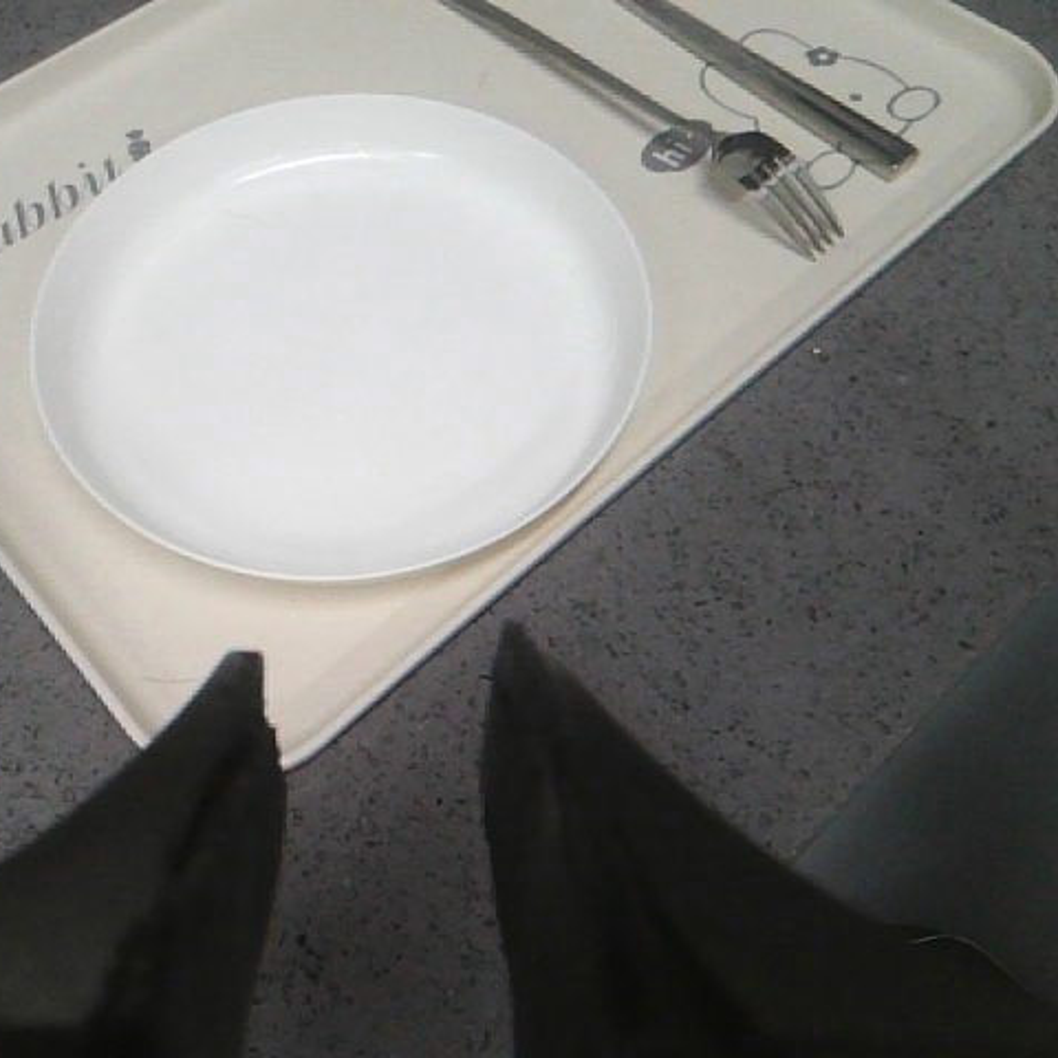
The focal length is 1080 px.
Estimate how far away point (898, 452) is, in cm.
31.2
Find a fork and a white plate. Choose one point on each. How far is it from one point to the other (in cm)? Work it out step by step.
Fork: pixel (754, 159), depth ≈ 35.0 cm
White plate: pixel (342, 331), depth ≈ 34.1 cm
Gap in the image plane ≈ 14.4 cm
Depth gap = 35.0 - 34.1 = 0.9 cm
Distance = √(gap in the image plane² + depth gap²) = √(14.4² + 0.9²) = 14.4 cm
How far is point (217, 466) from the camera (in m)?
0.316
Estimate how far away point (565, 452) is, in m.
0.308
